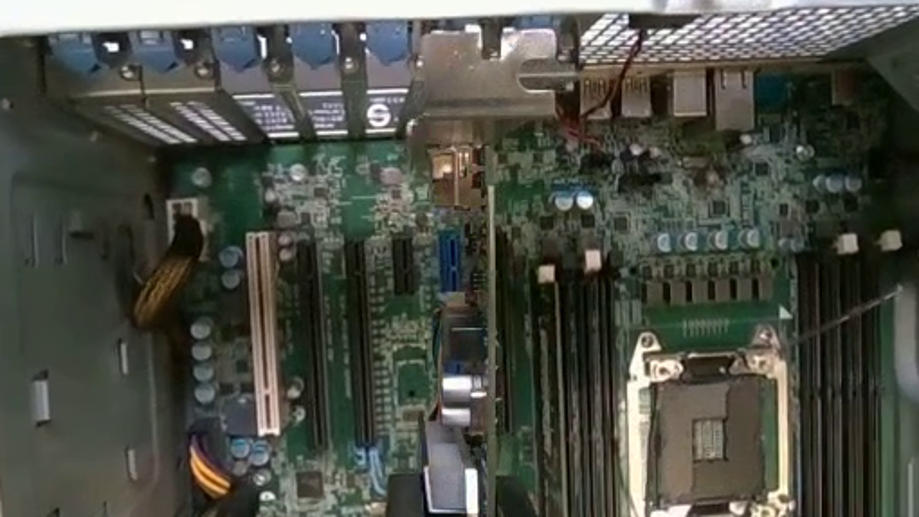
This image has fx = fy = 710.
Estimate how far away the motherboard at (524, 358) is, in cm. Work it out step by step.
Real span ≈ 31.8 cm
Opposite edges: (188, 366), (888, 350)
Span in pixels = sqrt((888 - 188)^2 + (366 - 350)^2) = 700 px
Depth = focal length * real span / span in pixels = 710 * 31.8 / 700 = 32.3 cm
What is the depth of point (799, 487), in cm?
32.6
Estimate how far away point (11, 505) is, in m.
0.169
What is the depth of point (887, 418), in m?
0.327
